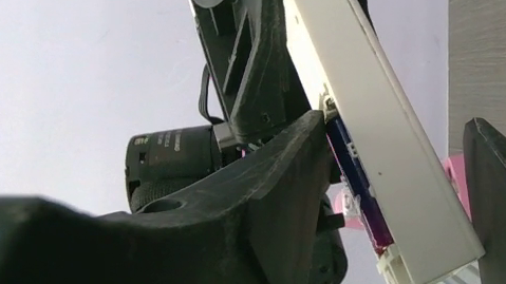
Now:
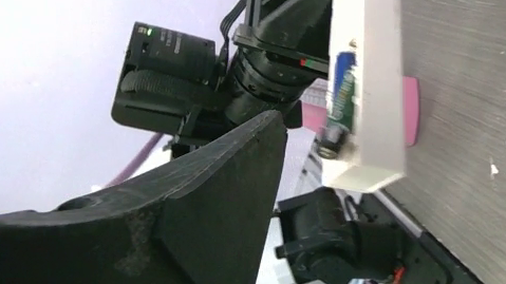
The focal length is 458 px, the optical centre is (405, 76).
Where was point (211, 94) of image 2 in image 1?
moved
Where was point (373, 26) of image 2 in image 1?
moved
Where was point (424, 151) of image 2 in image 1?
out of view
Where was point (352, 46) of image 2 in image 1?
moved
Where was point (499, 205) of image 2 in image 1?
out of view
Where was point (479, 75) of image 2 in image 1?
out of view
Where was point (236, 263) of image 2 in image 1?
on the gripper
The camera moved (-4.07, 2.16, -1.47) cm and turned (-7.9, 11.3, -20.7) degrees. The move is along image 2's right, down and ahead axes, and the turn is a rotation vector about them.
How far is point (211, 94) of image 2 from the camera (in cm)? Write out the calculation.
In image 1: it moved, so can't triangulate
Depth ≈ 32.1 cm
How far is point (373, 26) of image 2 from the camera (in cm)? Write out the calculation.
In image 1: it moved, so can't triangulate
Depth ≈ 19.3 cm
